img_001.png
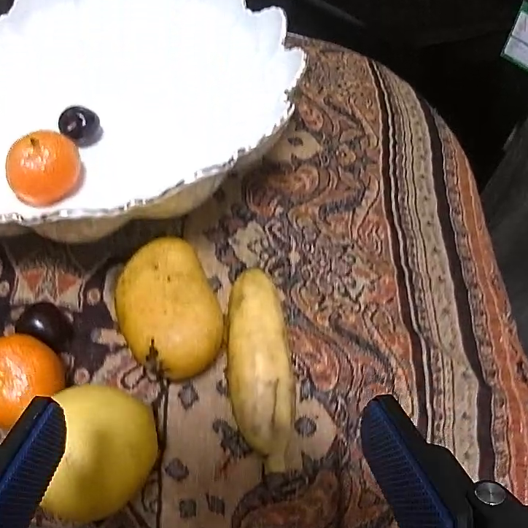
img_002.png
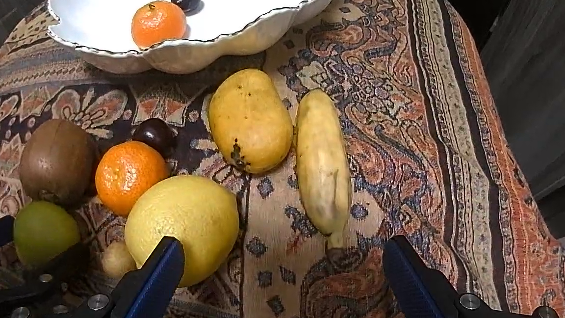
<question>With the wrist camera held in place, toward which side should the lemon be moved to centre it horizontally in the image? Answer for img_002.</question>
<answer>right</answer>
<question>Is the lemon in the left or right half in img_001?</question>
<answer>left</answer>
